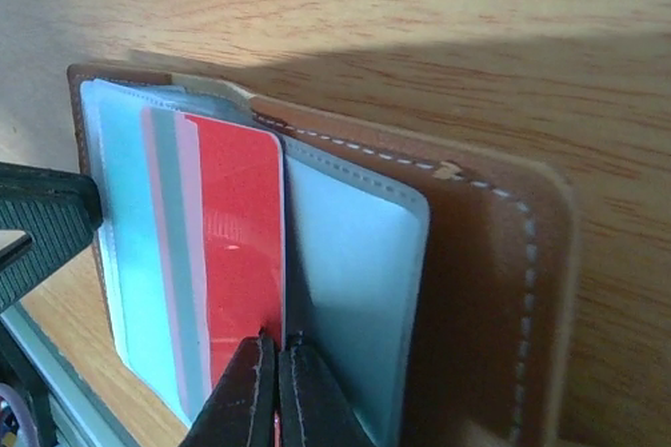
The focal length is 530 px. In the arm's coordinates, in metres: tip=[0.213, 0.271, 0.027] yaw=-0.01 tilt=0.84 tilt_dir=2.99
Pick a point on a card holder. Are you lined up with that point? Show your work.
Card holder: at (491, 288)
Spot straight below the gripper: (277, 363)
Error right in the image ≈ 0.032 m
Error up in the image ≈ 0.026 m
Image right, in the arm's axes = (cos(yaw), sin(yaw)) = (cos(-0.01), sin(-0.01)) = (1.000, -0.010)
Image up, in the arm's axes = (-sin(yaw), cos(yaw)) = (0.010, 1.000)
Move = error right * image right + error up * image up = 0.032 * (1.000, -0.010) + 0.026 * (0.010, 1.000) = (0.032, 0.026) m
Target = tip + move = (0.213, 0.271) + (0.032, 0.026) = (0.245, 0.297) m
Length of the move = sqrt(0.032^2 + 0.026^2) = 0.041 m
Lined up (within 0.02 m)? 0.041 >= 0.02, so no
